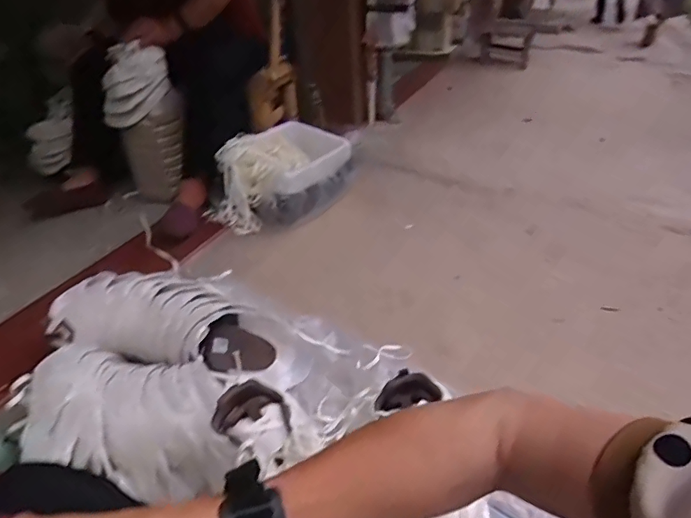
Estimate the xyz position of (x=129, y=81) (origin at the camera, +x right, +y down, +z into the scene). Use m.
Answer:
(-0.577, -0.475, 1.282)

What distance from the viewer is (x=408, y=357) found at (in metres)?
1.005

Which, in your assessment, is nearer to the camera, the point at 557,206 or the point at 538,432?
the point at 538,432

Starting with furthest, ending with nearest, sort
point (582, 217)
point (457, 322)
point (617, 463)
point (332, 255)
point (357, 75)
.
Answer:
point (357, 75) → point (582, 217) → point (332, 255) → point (457, 322) → point (617, 463)

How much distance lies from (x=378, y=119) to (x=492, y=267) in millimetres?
1104

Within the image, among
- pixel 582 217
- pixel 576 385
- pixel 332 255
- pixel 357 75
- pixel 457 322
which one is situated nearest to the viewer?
pixel 576 385

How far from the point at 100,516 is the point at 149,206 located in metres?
1.270

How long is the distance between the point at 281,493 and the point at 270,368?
2.163 ft

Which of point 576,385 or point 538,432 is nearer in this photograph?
point 538,432

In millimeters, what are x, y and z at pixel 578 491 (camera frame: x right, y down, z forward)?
(138, 138, 284)

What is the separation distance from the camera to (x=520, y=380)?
3.735ft

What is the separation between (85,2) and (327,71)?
81.0 cm

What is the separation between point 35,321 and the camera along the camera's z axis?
2.843 feet

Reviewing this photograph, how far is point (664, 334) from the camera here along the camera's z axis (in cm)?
112.8

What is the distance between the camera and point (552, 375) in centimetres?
110.7

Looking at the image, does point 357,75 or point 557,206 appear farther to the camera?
point 357,75

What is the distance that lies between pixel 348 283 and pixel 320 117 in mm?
861

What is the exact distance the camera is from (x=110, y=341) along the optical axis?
34.50 inches

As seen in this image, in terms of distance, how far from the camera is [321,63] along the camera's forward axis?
178.3 centimetres

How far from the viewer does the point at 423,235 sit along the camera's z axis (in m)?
1.313

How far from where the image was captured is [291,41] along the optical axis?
1707mm

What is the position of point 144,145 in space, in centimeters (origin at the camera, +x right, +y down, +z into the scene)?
(-57.9, -32.7, 138.0)

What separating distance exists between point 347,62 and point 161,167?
2.732 ft
